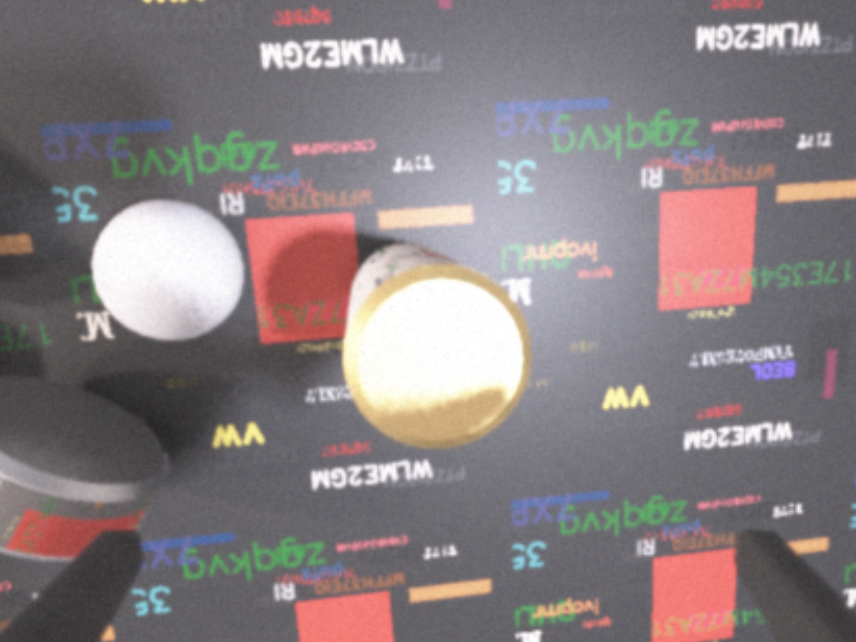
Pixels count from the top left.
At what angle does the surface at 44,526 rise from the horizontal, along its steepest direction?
23 degrees
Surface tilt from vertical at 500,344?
90 degrees
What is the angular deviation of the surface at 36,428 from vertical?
0 degrees
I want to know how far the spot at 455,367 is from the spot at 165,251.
128 millimeters
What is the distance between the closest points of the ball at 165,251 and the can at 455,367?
46 millimeters
